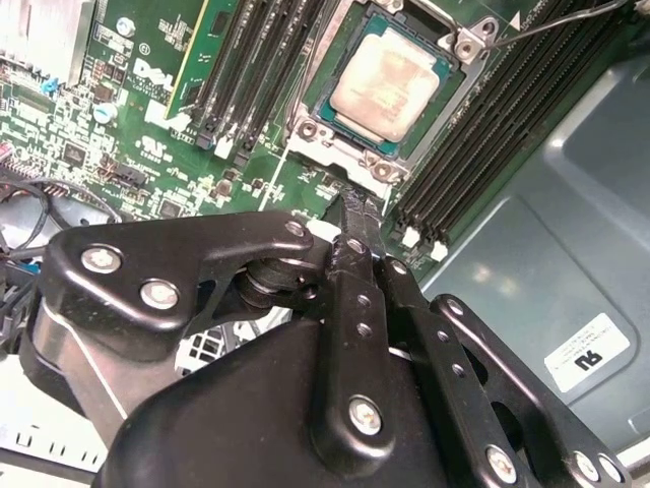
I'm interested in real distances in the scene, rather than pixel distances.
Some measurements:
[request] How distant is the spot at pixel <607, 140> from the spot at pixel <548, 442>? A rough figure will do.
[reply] It's about 16 centimetres.
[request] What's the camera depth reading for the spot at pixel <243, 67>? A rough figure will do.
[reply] It's 20 centimetres away.
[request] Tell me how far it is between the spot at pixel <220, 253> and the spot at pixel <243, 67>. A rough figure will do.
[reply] I get 14 centimetres.
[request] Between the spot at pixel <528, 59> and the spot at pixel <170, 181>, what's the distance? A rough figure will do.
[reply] I get 20 centimetres.
